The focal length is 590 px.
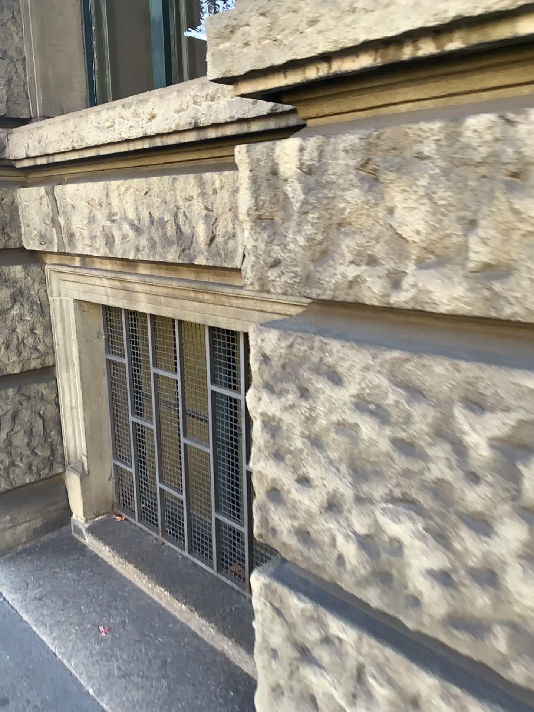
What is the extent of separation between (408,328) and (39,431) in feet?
7.03

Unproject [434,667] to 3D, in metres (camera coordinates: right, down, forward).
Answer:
(0.27, 0.50, 0.93)

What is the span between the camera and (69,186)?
215 cm

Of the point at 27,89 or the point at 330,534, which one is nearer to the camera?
the point at 330,534

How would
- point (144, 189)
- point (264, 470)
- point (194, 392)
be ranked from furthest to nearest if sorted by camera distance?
point (194, 392), point (144, 189), point (264, 470)

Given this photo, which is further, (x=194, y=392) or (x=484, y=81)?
(x=194, y=392)

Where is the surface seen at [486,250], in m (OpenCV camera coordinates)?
(0.27, -0.12, 0.74)

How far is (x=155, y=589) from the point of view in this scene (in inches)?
87.7

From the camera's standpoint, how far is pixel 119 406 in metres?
2.57

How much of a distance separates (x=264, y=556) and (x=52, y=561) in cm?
102

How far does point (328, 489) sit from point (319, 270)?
14.5 inches

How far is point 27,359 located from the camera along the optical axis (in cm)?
254

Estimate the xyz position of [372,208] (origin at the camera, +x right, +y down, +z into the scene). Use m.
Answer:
(0.15, -0.20, 0.85)

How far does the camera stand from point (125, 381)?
250 cm

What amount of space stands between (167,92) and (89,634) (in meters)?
1.81

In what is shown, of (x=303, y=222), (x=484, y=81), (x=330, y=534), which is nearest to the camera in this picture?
(x=484, y=81)

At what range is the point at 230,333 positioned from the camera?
203cm

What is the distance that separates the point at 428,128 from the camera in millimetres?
779

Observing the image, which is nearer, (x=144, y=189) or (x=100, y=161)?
(x=144, y=189)

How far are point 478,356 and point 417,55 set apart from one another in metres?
0.39

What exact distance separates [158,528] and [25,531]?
64 centimetres

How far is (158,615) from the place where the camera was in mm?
2127

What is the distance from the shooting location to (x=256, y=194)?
39.4 inches
